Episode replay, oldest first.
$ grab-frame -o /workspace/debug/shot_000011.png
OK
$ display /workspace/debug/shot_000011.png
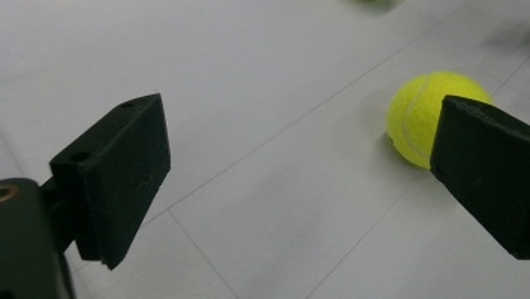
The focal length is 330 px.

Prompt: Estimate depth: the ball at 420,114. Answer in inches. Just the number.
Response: 7.6

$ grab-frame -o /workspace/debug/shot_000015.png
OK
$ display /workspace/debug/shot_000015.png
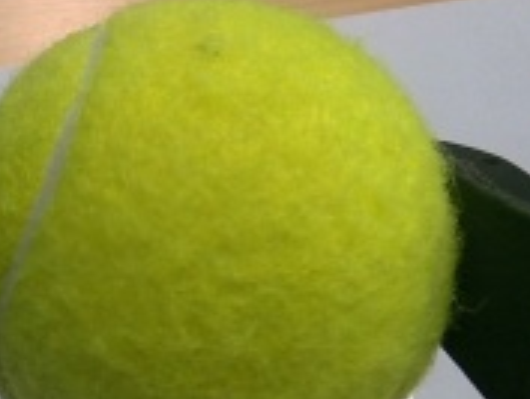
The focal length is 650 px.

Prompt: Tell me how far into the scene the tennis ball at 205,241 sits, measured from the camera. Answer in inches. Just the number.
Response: 3.0

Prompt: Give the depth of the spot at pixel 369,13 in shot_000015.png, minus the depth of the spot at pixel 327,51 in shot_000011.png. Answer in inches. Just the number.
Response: 4.3

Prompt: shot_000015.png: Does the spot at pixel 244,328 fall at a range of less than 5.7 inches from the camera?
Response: Yep

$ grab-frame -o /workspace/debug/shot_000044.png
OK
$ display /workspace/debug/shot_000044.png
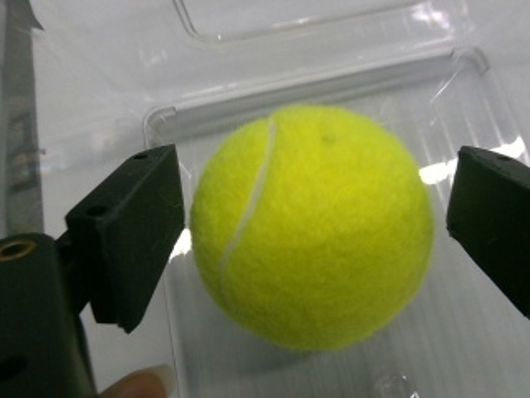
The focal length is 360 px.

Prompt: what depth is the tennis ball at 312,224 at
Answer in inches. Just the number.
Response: 3.2

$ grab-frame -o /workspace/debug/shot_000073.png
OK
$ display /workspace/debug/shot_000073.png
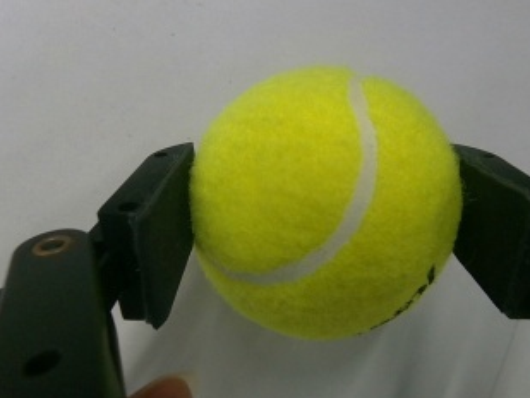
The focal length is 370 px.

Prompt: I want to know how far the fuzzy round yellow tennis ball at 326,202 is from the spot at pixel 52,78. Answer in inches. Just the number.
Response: 4.7

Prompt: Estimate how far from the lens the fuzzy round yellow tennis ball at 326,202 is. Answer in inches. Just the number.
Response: 3.0

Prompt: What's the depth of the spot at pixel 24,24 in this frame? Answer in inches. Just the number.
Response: 5.8

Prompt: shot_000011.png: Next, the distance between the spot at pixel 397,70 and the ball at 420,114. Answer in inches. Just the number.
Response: 4.7

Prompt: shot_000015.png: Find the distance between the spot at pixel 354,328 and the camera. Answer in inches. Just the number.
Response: 3.2

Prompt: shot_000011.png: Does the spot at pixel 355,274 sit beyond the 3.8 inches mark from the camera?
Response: Yep

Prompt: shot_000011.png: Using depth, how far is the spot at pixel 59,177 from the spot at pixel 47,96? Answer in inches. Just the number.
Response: 8.6

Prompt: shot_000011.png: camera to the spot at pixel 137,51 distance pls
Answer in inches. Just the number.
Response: 11.1

